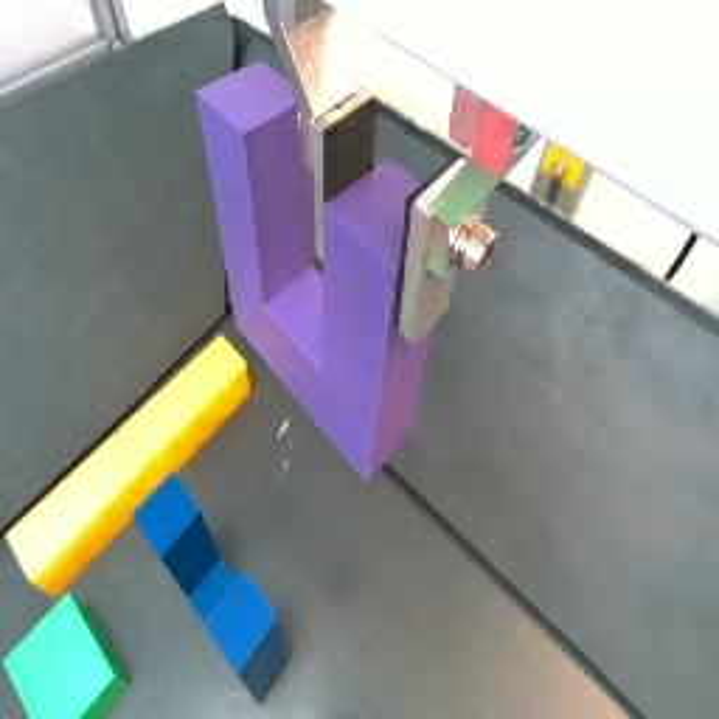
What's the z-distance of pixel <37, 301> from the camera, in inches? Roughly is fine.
~14 inches
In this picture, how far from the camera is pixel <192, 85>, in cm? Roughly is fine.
~44 centimetres
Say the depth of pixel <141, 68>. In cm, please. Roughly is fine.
~41 centimetres
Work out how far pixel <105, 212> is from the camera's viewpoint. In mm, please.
~392 millimetres
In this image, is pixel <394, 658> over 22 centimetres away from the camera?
Yes
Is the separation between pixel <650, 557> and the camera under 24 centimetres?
No
